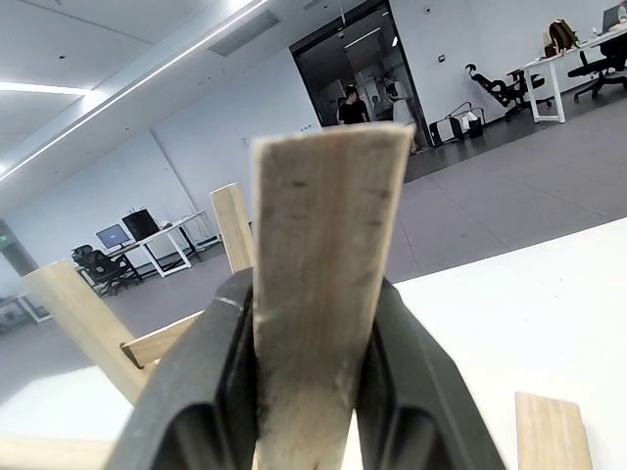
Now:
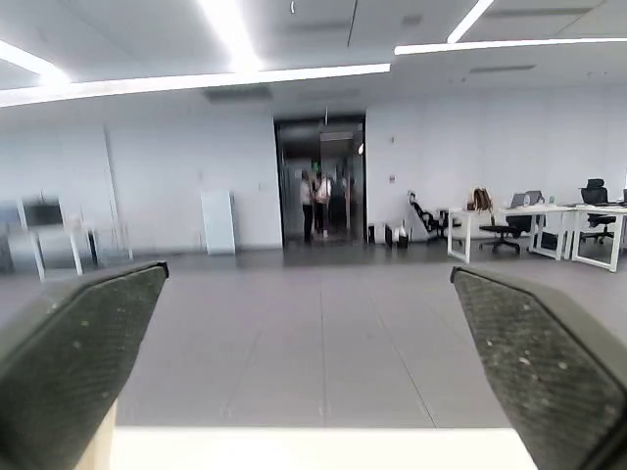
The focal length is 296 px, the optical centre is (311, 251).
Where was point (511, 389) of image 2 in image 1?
on the gripper
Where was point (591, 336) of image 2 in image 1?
on the gripper
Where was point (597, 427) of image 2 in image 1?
on the gripper
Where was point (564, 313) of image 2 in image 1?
on the gripper
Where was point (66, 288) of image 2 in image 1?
on the gripper
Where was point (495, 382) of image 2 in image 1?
on the gripper
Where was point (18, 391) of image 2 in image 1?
on the gripper
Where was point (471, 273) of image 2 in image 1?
on the gripper
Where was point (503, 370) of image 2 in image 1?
on the gripper
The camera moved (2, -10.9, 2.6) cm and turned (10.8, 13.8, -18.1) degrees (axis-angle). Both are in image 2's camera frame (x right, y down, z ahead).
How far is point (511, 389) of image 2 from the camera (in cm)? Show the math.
In image 1: it moves with the camera, so can't triangulate
Estimated depth ≈ 6.8 cm
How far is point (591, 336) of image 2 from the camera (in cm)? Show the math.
In image 1: it moves with the camera, so can't triangulate
Estimated depth ≈ 5.2 cm
